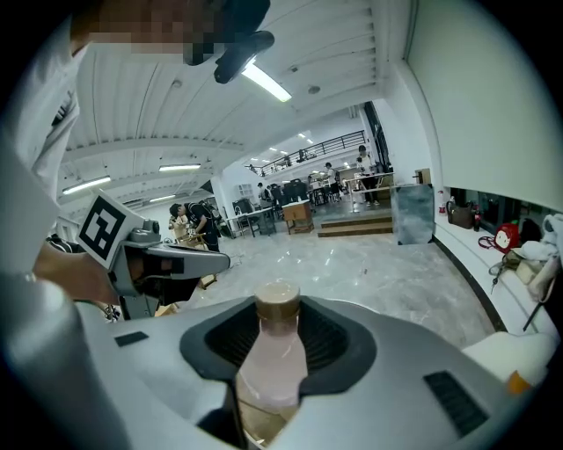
Which has the lower depth value, the surface at (x=246, y=179) or the surface at (x=177, y=152)?
Answer: the surface at (x=177, y=152)
Quick one: the surface at (x=215, y=137) or the surface at (x=381, y=292), which is farther out from the camera?
Answer: the surface at (x=215, y=137)
So how far away from us is the surface at (x=266, y=198) in this picture?
Answer: about 14ft
does the surface at (x=325, y=112) sit closer to the lens than the surface at (x=285, y=198) does
Answer yes or no.
Answer: yes
What's the length of the vector from the surface at (x=246, y=179) to the surface at (x=325, y=112)?
Answer: about 12ft
Taking depth into account, what's the distance between the surface at (x=266, y=198) and the surface at (x=381, y=292)?
Answer: about 13ft
